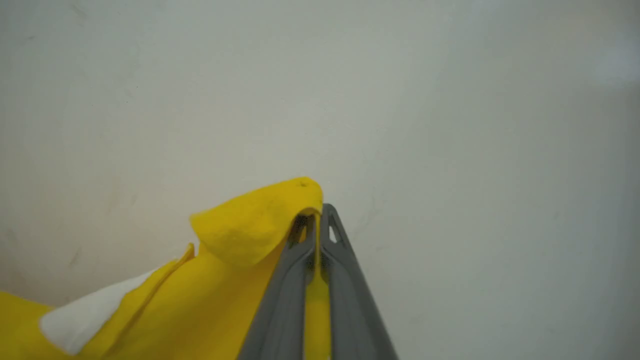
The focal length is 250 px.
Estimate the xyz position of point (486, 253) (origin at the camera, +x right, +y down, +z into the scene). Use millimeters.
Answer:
(187, 83, 269)

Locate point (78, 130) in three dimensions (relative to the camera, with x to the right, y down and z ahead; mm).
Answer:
(-208, -43, 208)

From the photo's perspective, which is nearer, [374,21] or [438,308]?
[374,21]

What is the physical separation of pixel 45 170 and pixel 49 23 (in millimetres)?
126

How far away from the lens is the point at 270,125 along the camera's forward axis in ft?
0.738

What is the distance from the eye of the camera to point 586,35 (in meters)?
0.269

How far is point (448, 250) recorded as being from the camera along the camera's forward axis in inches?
10.36

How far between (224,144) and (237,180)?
3.4 cm

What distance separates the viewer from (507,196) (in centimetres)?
26.2

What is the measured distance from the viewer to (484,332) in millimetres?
286

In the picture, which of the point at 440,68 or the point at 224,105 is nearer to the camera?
the point at 224,105

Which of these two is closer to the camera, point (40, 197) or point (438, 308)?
point (40, 197)

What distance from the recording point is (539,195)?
0.872 ft

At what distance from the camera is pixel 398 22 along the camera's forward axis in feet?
0.810

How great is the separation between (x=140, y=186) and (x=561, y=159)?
43.5 centimetres

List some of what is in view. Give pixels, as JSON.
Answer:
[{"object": "garment", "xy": [249, 225]}]

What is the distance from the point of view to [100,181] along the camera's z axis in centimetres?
21.7

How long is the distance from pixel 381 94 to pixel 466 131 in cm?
9.7
